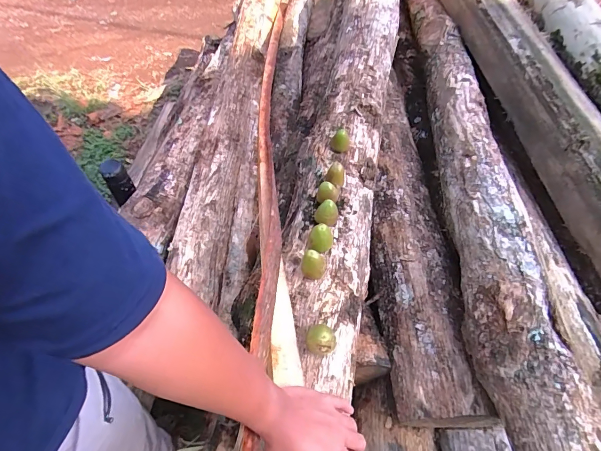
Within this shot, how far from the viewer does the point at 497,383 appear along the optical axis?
54.0cm

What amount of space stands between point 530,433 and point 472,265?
27.7 cm

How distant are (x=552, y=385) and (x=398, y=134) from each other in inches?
29.52

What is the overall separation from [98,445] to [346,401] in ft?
1.238

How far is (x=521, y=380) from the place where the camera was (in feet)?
1.681

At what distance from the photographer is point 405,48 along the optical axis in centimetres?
142.8

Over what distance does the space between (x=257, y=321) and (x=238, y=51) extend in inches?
48.55

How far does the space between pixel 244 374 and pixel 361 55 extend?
918 mm

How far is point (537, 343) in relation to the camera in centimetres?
52.1

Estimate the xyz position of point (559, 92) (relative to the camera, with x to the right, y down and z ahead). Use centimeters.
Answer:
(63.8, -32.7, 82.6)

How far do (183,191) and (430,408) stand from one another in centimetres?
83.4

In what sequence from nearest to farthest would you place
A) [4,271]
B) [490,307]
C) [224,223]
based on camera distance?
[4,271]
[490,307]
[224,223]

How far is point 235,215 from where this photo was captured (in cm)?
96.4

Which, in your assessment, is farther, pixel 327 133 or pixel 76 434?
pixel 327 133

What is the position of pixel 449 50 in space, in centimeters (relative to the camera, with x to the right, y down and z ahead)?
(46.9, -55.0, 106.9)

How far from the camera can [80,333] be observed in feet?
0.837

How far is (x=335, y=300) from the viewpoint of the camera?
0.600 meters

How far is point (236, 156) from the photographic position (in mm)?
1093

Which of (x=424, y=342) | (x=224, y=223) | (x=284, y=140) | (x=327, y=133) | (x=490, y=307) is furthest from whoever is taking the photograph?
(x=284, y=140)

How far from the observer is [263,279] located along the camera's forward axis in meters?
0.579

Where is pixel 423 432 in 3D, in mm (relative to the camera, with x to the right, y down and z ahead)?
(257, 432, 713)

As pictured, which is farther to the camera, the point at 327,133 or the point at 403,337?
the point at 327,133
